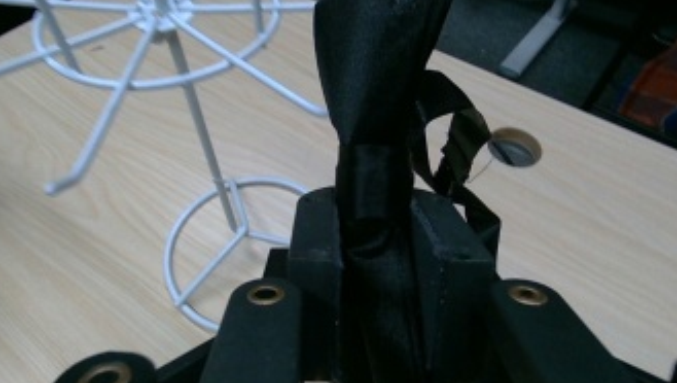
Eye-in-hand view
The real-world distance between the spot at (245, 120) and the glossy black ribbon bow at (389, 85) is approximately 36 cm.
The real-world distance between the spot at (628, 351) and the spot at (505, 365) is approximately 31 cm.
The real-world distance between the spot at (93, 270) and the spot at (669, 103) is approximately 109 cm.
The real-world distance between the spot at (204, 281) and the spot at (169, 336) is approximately 5 cm.
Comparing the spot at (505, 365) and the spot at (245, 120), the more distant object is the spot at (245, 120).
